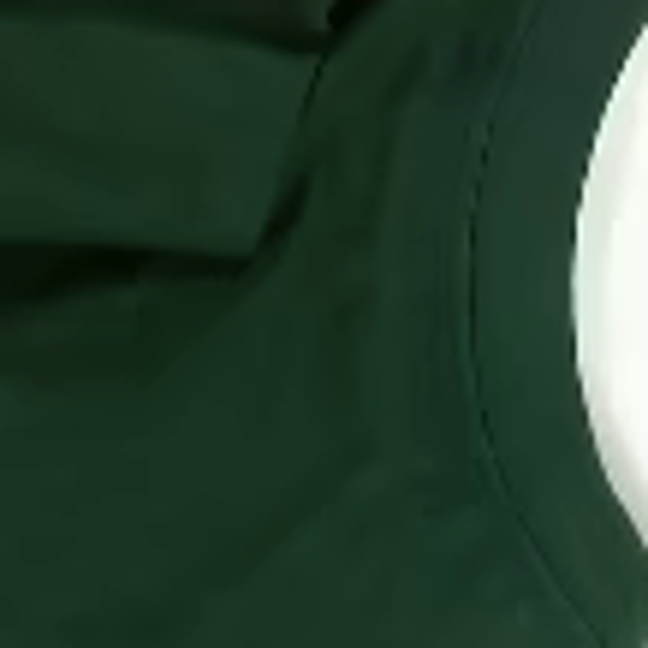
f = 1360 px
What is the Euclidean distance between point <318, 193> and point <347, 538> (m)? 0.087 metres
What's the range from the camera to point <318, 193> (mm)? 337 millimetres
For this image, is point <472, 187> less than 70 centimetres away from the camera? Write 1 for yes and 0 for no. 1
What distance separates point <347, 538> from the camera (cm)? 34.5 centimetres
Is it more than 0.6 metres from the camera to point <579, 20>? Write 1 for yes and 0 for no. 0
